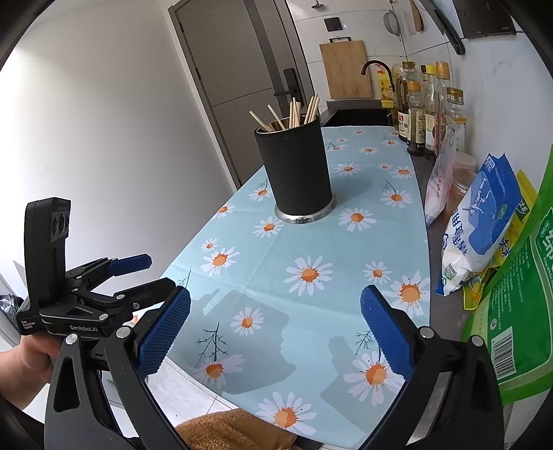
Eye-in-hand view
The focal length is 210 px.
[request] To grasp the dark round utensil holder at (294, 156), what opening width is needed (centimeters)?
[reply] 10.0 cm
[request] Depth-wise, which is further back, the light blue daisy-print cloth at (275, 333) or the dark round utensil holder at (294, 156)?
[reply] the dark round utensil holder
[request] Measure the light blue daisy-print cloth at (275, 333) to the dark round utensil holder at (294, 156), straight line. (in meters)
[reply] 0.237 m
